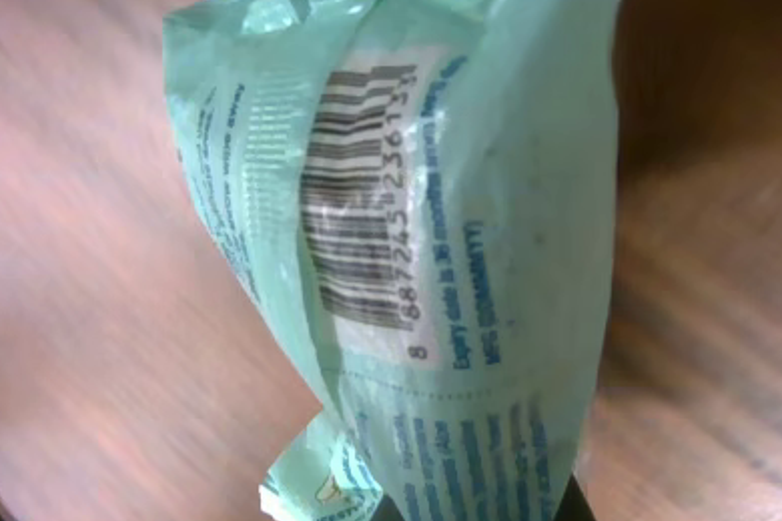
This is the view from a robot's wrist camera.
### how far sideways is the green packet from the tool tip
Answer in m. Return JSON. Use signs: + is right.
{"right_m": -0.008}

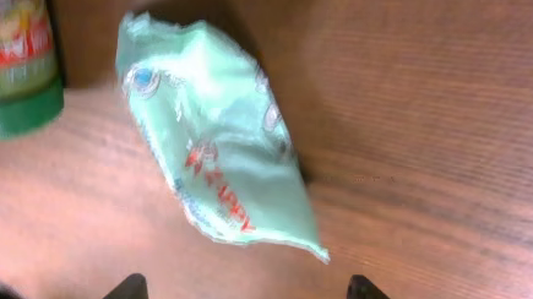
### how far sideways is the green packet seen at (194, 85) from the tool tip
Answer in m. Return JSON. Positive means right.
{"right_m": -0.019}

